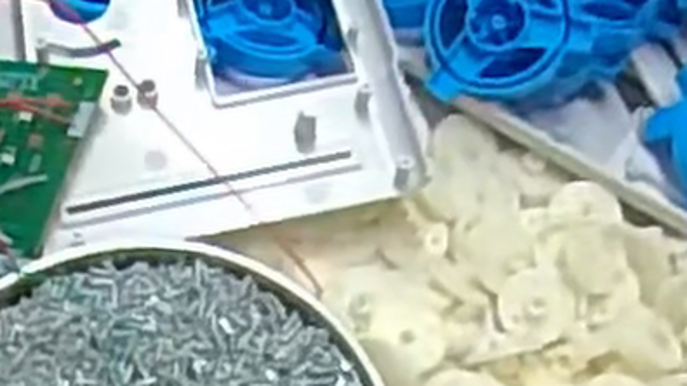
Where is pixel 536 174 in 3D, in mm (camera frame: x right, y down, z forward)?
(64, -6, 455)

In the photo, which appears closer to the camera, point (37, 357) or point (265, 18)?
point (37, 357)

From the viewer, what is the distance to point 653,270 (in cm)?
42.4

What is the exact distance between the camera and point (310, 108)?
426 mm

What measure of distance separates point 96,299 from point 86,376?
23 mm

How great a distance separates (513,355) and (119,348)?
0.391 ft

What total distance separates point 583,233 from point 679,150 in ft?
0.148

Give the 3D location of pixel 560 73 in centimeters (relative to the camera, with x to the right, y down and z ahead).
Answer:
(7.2, -4.0, 45.4)

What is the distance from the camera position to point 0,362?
37.0cm

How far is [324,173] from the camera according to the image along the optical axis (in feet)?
1.367

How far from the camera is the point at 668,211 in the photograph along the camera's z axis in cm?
43.6

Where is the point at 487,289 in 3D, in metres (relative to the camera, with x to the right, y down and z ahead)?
(0.045, 0.030, 0.422)

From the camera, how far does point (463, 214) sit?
17.19 inches

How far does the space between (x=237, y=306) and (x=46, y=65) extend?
105 mm

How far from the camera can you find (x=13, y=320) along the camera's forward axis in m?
0.375

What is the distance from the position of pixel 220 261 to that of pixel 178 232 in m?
0.016

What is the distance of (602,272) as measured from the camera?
42.5cm

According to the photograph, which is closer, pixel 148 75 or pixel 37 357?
pixel 37 357

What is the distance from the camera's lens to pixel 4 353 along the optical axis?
37.1cm
